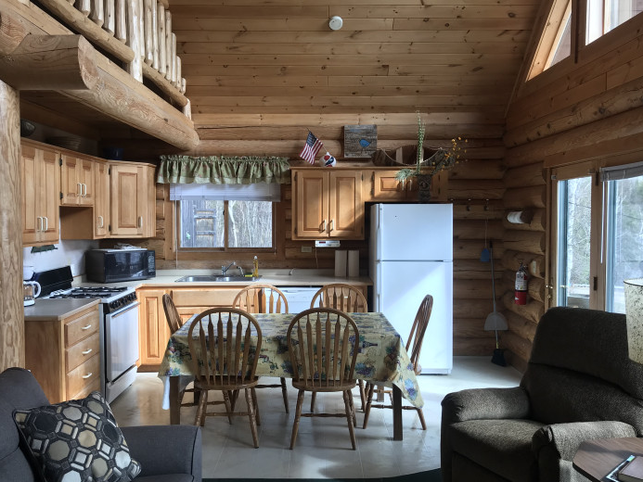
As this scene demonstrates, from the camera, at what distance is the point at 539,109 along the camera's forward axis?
518cm

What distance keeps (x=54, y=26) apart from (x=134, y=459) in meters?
2.26

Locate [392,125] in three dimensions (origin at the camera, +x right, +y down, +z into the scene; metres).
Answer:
(0.78, -1.27, 6.15)

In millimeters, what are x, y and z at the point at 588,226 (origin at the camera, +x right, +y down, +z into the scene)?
(2097, -113, 4403)

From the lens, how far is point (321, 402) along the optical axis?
184 inches

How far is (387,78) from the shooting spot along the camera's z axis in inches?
228

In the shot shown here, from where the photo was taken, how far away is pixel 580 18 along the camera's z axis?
448cm

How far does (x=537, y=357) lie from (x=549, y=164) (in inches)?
89.9

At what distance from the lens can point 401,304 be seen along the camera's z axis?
17.7 ft

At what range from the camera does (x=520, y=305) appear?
18.7 feet

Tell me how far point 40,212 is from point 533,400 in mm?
3644

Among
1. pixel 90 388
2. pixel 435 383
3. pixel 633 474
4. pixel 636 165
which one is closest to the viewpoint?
pixel 633 474

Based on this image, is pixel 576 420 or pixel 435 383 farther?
pixel 435 383

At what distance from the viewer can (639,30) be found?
3.64m

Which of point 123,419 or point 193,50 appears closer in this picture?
point 123,419

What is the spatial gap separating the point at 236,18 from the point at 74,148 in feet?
6.25

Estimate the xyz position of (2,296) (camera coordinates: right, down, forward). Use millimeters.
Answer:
(-1604, 277, 2801)

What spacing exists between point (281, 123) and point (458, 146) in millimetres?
1965

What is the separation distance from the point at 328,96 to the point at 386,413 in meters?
3.33

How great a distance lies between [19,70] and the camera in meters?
2.70

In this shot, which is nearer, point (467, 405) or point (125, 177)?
point (467, 405)

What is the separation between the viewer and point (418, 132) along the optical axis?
231 inches

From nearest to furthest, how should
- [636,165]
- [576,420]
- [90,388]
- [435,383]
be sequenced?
[576,420], [636,165], [90,388], [435,383]
